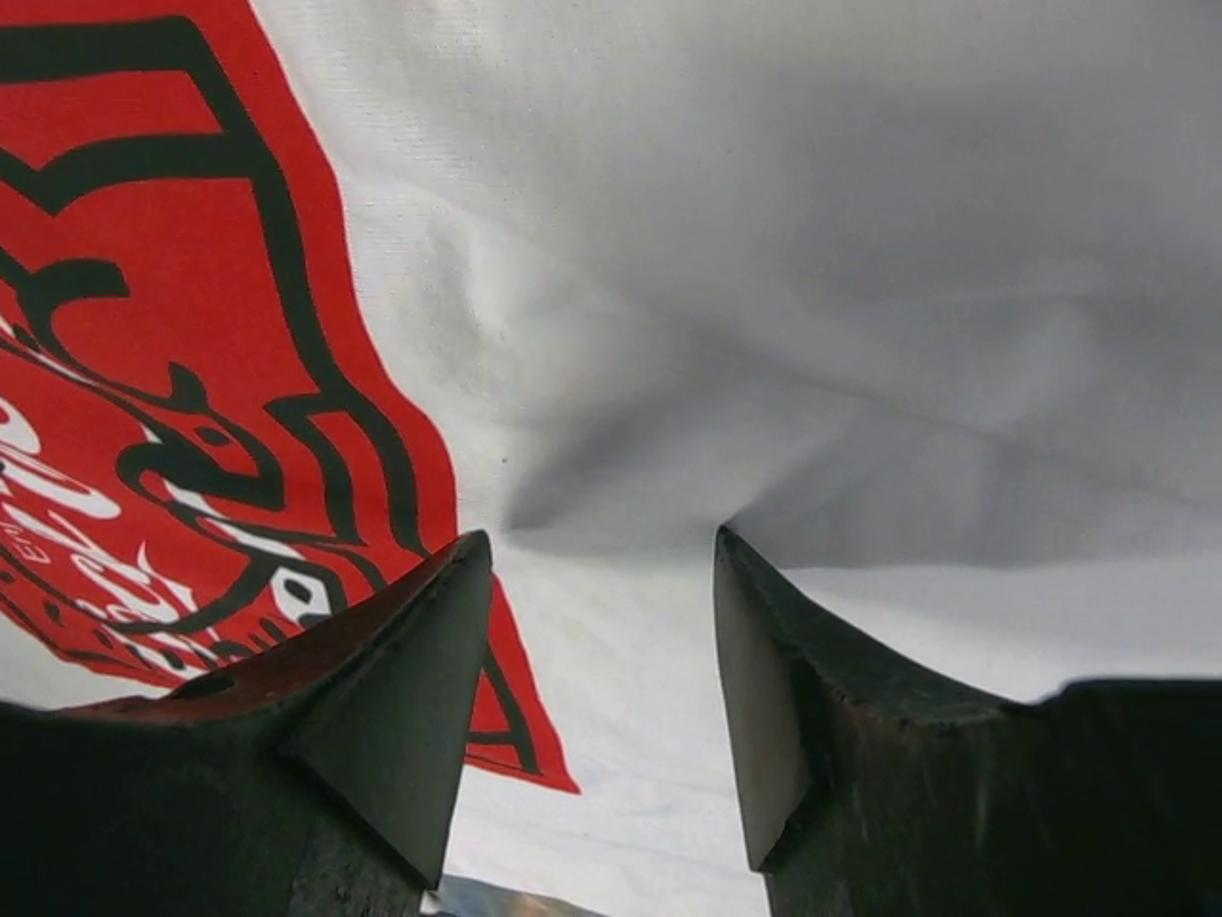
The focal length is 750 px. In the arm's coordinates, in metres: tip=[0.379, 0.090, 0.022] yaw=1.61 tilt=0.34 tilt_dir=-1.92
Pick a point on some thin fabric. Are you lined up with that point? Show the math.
Thin fabric: pixel (596, 281)
Where the gripper would land: (610, 524)
Offset right in the image ≈ -0.001 m
Offset up in the image ≈ 0.055 m
Image right, in the arm's axes = (cos(yaw), sin(yaw)) = (cos(1.61), sin(1.61)) = (-0.039, 0.999)
Image up, in the arm's axes = (-sin(yaw), cos(yaw)) = (-0.999, -0.039)
Move = offset right × image right + offset up × image up = -0.001 × (-0.039, 0.999) + 0.055 × (-0.999, -0.039) = (-0.055, -0.003) m
Target = tip + move = (0.379, 0.090) + (-0.055, -0.003) = (0.324, 0.087) m
Length of the move = √((-0.055)² + (-0.003)²) = 0.055 m
Lined up (within 0.02 m)? 0.055 ≥ 0.02, so no
